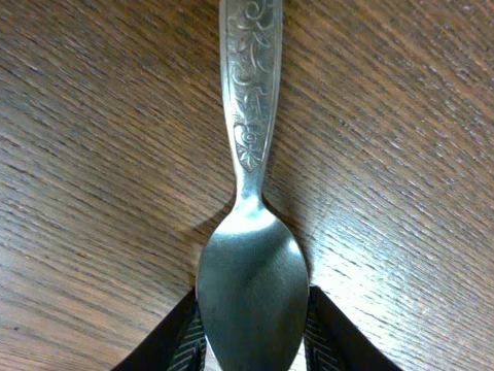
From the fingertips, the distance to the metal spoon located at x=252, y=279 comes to 14 mm.
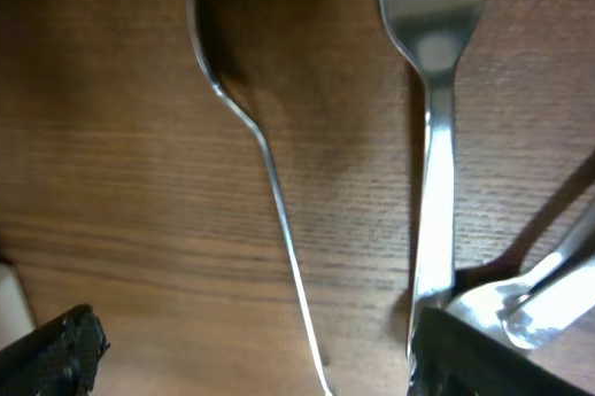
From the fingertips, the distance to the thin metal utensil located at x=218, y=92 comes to 71 mm.
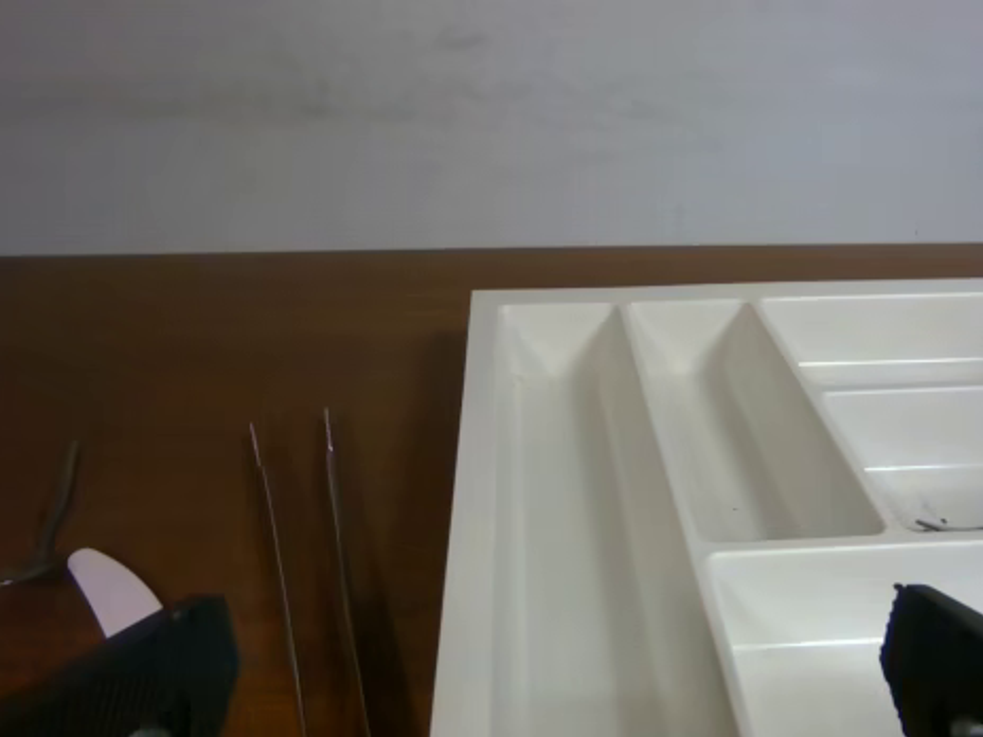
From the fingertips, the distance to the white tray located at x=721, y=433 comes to 304 mm.
